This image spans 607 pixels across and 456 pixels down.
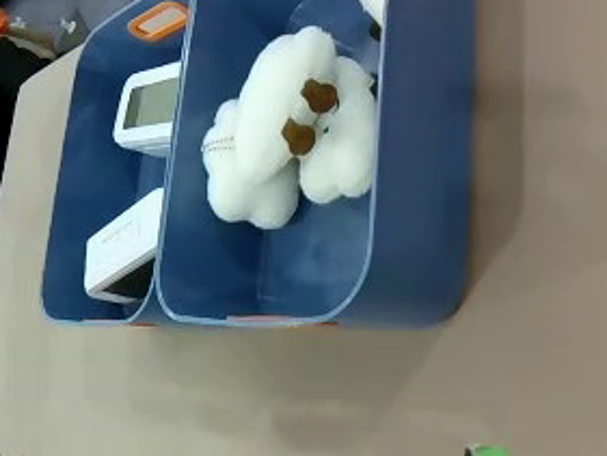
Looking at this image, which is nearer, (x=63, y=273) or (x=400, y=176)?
(x=400, y=176)

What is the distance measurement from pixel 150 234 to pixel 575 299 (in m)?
0.313

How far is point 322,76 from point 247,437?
271mm

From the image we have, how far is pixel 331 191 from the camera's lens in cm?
50.1

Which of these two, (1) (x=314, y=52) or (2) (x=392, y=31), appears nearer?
(2) (x=392, y=31)

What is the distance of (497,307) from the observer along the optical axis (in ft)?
1.443

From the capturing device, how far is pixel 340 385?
1.695 feet

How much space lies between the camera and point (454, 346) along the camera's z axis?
1.493 feet

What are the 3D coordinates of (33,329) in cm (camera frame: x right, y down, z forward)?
(-32.3, 12.1, 89.6)

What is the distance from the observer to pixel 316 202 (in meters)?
0.517

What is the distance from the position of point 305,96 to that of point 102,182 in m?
0.310

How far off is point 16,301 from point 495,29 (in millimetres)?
714

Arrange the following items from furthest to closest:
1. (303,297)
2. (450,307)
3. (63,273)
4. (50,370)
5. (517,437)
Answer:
(50,370), (63,273), (303,297), (450,307), (517,437)

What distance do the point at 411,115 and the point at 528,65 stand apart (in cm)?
9.1

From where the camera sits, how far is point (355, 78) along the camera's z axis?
50.9cm

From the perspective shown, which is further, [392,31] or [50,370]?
[50,370]

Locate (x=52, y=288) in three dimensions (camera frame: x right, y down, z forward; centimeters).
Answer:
(-22.4, 5.3, 67.6)

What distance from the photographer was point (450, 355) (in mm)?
457

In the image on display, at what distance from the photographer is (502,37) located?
47.5 centimetres

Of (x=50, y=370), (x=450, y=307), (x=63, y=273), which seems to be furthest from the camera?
(x=50, y=370)

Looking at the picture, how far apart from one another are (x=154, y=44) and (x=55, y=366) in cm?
37.2

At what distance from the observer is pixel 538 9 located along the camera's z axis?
45.7 centimetres

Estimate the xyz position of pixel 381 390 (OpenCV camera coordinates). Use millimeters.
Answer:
(51, 102, 490)
